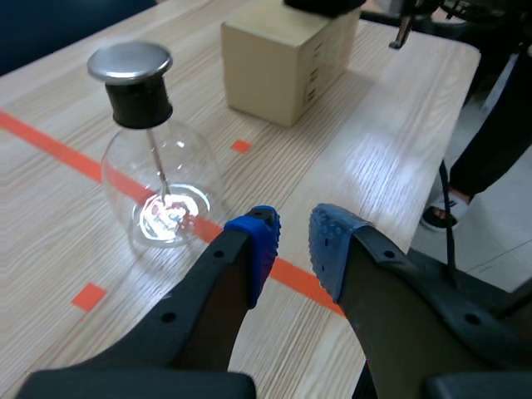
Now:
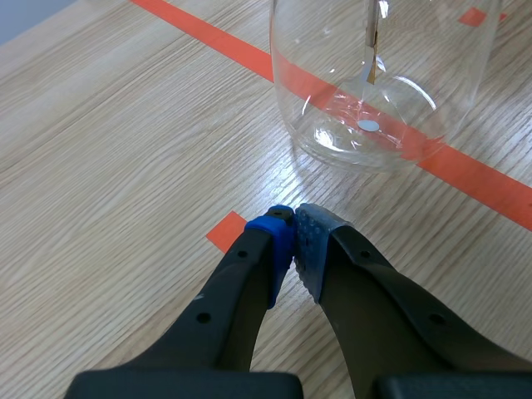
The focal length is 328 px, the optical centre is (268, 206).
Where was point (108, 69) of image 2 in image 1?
out of view
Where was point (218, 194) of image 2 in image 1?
[78, 273]
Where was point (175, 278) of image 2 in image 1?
[50, 334]
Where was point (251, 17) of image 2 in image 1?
[97, 140]
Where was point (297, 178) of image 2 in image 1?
[132, 254]
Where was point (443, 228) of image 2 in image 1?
hidden
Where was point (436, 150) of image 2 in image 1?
[211, 229]
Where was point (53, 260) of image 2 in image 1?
out of view
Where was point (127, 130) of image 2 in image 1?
out of view
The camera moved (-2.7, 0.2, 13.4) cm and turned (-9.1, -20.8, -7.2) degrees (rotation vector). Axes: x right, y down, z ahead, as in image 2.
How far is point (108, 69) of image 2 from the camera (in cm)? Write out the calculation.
Match in image 1: out of view, so can't triangulate
Depth ≈ 27.4 cm
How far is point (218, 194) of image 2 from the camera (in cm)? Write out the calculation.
Match in image 1: (78, 273)
Lens distortion: small
Corrected for the turn = (78, 273) rotated by (9.1, 20.8, 7.2) degrees = (213, 201)
Parallax in y = 201 - 194 = 7 px, too small to triangulate
Depth ≈ 18.0 cm
